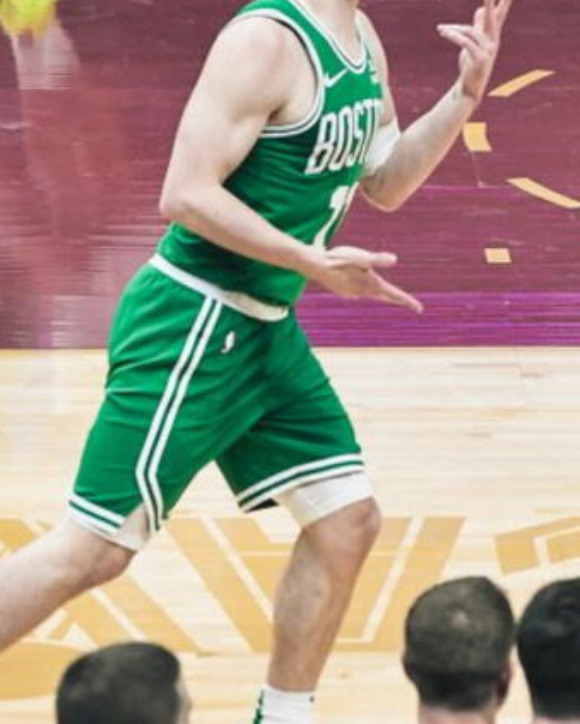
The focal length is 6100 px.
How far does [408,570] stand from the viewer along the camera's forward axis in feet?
38.3

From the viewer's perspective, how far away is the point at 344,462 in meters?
10.1

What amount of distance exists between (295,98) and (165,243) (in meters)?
0.34

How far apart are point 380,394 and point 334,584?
3.30 meters

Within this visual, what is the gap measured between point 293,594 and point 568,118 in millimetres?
6678

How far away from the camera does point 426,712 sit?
301 inches

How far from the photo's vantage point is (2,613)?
9877 millimetres

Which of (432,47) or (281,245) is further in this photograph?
(432,47)

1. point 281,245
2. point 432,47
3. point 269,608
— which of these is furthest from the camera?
point 432,47

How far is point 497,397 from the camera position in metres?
13.3

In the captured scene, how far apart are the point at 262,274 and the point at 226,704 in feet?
3.33

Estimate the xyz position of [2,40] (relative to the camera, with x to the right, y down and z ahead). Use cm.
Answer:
(-85, -95, 1805)

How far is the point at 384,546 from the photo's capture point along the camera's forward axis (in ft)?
39.0

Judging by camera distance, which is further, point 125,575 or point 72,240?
point 72,240

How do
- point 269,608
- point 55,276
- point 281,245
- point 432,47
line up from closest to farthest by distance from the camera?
point 281,245
point 269,608
point 55,276
point 432,47

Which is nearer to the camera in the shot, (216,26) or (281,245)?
(281,245)

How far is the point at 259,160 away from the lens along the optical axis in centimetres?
1010

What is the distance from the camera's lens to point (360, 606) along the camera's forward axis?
11447 millimetres

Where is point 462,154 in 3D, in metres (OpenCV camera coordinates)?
(0.46, -0.55, 16.26)

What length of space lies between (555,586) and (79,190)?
27.2 feet

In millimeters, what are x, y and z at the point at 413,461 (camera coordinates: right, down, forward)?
(256, 206, 12700)

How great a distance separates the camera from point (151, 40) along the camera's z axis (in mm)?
18081

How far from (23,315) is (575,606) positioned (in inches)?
271
